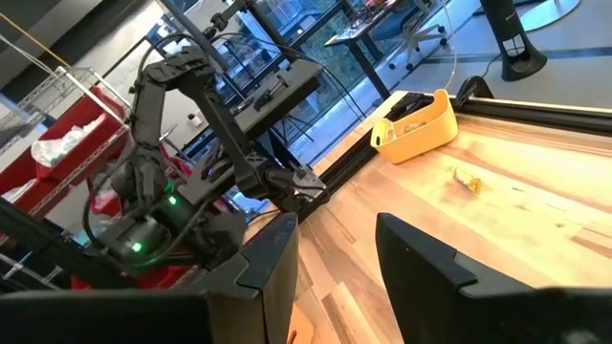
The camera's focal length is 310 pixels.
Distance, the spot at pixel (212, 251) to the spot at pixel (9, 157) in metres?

2.35

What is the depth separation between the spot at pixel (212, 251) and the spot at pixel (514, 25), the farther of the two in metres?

1.39

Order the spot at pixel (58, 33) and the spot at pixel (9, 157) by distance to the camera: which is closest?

spot at pixel (9, 157)

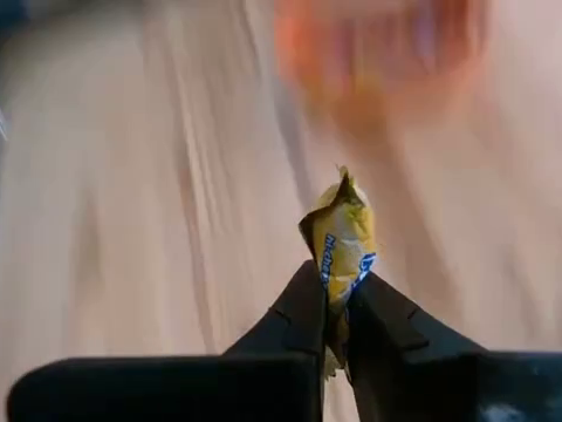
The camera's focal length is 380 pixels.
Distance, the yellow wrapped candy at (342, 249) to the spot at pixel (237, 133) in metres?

0.26

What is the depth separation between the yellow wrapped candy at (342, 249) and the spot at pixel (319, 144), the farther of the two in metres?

0.22

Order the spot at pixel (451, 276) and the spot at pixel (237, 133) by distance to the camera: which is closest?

spot at pixel (451, 276)

